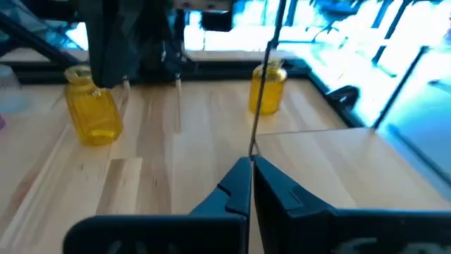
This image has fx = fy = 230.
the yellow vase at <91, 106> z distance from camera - 32.1 cm.
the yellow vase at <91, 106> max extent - 11.8 cm.
